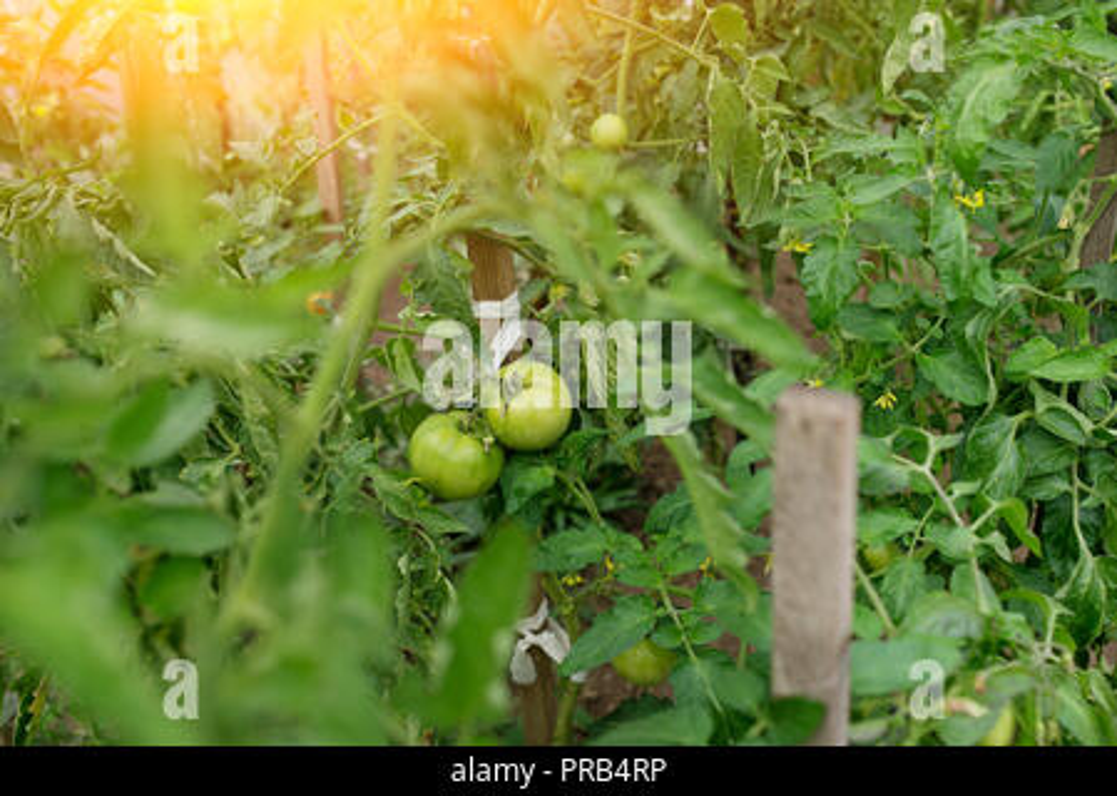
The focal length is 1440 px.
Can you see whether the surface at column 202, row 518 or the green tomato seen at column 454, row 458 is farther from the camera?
The green tomato seen at column 454, row 458
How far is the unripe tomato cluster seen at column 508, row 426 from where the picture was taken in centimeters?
Around 111.5 cm
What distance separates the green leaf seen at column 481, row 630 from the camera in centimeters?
Around 63.4 cm
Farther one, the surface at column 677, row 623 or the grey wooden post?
The surface at column 677, row 623
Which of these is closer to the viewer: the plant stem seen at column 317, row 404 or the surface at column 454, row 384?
The plant stem seen at column 317, row 404
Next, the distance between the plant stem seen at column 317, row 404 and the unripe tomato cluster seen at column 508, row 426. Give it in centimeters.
Around 42.4 cm
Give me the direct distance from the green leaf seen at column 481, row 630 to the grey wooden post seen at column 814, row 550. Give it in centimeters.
Around 19.6 cm
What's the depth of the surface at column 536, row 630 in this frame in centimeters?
Around 124.8 cm
